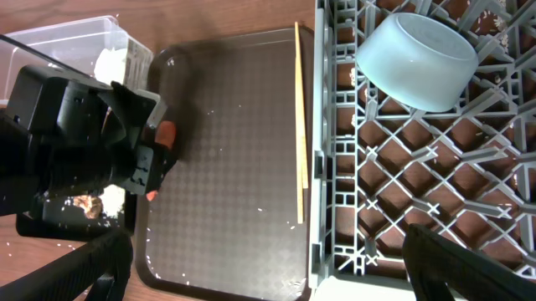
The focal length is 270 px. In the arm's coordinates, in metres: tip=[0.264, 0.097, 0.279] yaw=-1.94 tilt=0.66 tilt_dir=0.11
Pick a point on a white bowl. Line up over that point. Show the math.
White bowl: pixel (417, 59)
Spot straight below the gripper: (337, 205)
Error right in the picture ~ 0.083 m
Error up in the picture ~ 0.136 m
Picture right, in the arm's axes = (cos(yaw), sin(yaw)) = (cos(-1.94), sin(-1.94)) = (-0.361, -0.933)
Picture up, in the arm's axes = (-sin(yaw), cos(yaw)) = (0.933, -0.361)
Move = error right * picture right + error up * picture up = 0.083 * (-0.361, -0.933) + 0.136 * (0.933, -0.361) = (0.097, -0.127) m
Goal = tip + move = (0.264, 0.097) + (0.097, -0.127) = (0.361, -0.030) m
Length of the move = sqrt(0.097**2 + (-0.127)**2) = 0.160 m
Lined up already (within 0.02 m)? 0.160 >= 0.02, so no
